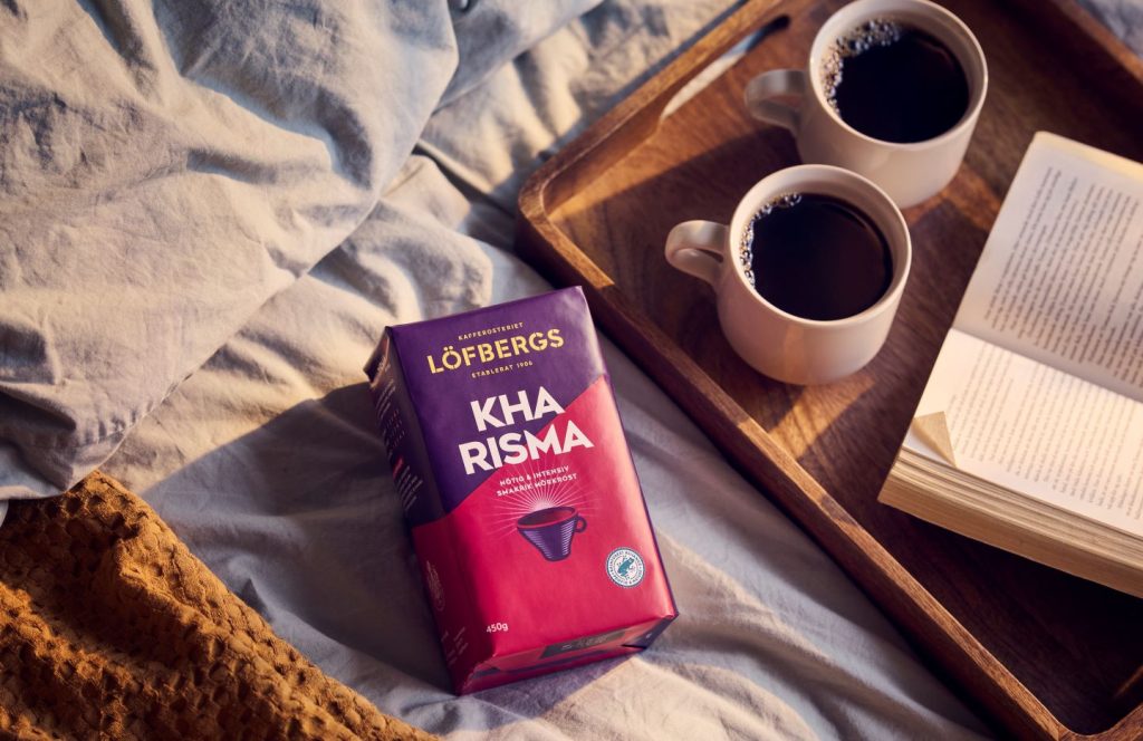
The white ceramic mug seen at (775, 325): less than 1200 mm from camera? Yes.
How far from the camera would you say the coffee package seen at (520, 491) is? About 731 mm.
How far is pixel (534, 597) from me, looking through this camera? About 719 mm.
Say the depth of the black coffee in mug seen at (816, 257). About 786 mm.
Depth to pixel (1095, 354), please. About 803 mm.
